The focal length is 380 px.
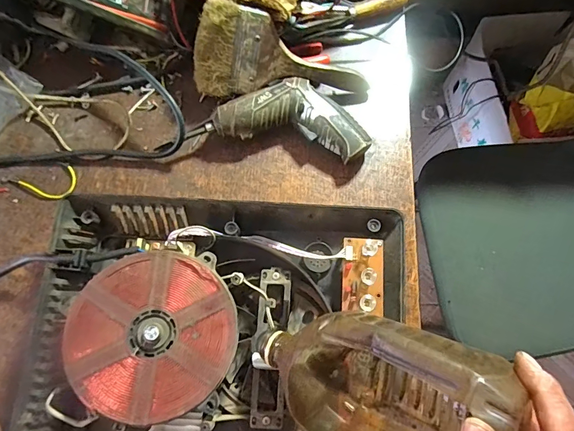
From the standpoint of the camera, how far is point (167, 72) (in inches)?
18.81

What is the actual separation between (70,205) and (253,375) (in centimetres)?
25.5

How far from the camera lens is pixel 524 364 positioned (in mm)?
212

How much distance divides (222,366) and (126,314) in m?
0.103

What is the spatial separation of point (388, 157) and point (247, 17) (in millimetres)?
219

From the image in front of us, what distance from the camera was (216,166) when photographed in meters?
0.453

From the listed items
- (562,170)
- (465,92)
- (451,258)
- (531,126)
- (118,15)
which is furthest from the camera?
(465,92)

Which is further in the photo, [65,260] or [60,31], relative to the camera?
[60,31]

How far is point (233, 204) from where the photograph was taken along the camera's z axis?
0.390 metres

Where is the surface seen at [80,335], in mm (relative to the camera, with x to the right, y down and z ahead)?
(-191, 111, 356)

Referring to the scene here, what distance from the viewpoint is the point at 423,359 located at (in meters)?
0.224

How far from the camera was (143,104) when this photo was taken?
1.555 ft

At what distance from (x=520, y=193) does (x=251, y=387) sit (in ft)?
2.614

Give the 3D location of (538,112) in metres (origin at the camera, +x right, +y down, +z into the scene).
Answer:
(0.654, -0.268, 0.955)

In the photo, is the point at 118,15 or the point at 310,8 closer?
the point at 118,15

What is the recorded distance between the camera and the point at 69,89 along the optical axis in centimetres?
47.3

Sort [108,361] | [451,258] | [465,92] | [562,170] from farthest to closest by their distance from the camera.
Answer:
[465,92], [562,170], [451,258], [108,361]

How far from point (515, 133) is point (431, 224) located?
0.465 m

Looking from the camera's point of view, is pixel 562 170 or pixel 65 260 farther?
pixel 562 170

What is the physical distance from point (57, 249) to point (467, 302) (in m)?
0.714

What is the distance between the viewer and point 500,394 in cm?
19.6

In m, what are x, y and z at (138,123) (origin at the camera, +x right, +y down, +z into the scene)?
(-0.181, -0.113, 0.470)

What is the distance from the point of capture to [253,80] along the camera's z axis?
0.438 metres
